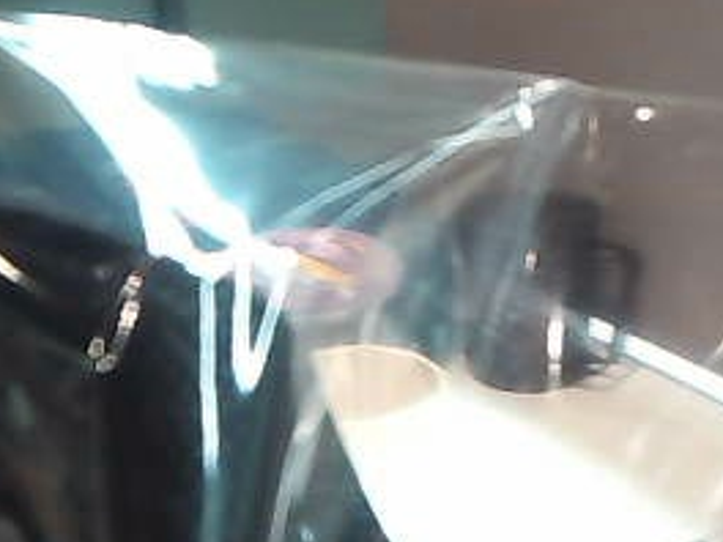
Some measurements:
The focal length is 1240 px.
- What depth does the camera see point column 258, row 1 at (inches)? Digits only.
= 119.1
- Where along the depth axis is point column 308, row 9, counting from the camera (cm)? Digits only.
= 309.9
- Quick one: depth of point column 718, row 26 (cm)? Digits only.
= 62.0
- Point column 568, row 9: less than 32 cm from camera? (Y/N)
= N.
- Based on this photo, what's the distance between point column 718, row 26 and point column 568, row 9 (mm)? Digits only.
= 110
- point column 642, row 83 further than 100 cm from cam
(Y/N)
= N.
